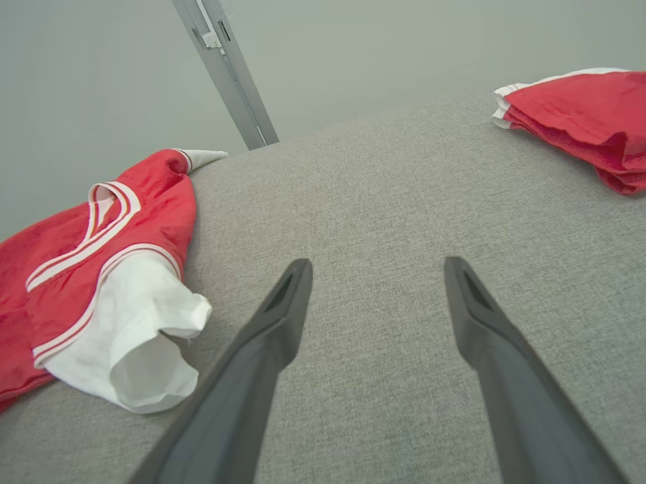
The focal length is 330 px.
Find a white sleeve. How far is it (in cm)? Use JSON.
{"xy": [122, 364], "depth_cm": 15.7}
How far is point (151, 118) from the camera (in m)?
0.69
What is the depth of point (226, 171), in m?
0.39
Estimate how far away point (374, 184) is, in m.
0.28
